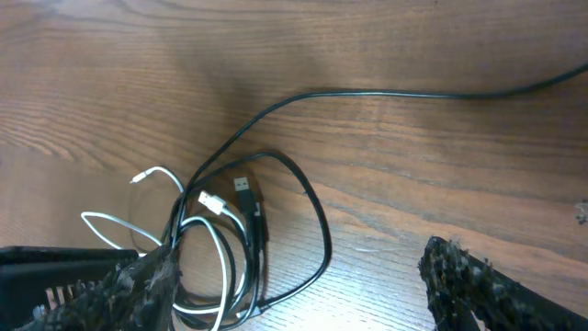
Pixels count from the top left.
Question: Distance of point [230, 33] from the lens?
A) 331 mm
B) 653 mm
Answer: A)

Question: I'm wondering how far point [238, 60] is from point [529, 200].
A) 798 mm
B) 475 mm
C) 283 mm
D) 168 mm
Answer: C)

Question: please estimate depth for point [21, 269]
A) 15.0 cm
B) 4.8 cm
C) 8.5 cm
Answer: A)

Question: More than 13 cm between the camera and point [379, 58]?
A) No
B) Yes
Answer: B)

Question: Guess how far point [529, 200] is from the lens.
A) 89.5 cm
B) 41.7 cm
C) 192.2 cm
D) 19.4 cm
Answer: D)

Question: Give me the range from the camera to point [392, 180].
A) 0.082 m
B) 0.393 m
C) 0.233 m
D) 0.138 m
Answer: C)

